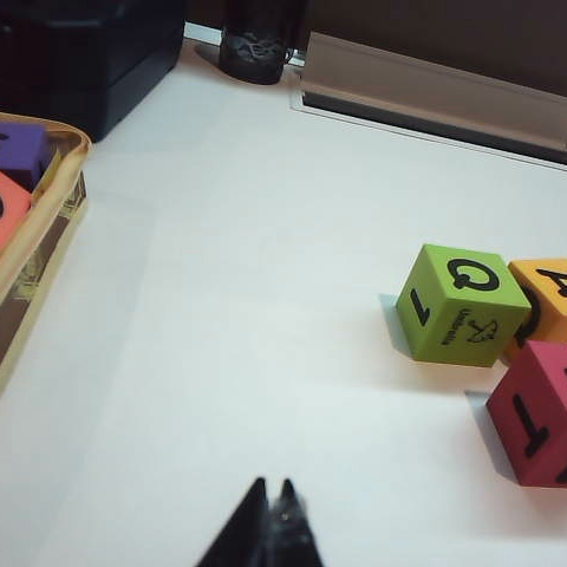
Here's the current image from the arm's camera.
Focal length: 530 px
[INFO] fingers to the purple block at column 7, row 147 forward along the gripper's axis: 22 centimeters
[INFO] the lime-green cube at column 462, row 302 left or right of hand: Right
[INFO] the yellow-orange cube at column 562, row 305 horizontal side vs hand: Right
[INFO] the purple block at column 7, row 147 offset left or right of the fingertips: 16 centimeters left
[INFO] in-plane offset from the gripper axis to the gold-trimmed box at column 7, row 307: 13 centimeters left, 4 centimeters down
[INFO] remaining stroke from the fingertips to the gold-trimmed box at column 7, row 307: 13 centimeters
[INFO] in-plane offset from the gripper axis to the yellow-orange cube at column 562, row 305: 14 centimeters right, 8 centimeters down
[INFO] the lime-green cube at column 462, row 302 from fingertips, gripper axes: 8 centimeters right, 7 centimeters down, 18 centimeters forward
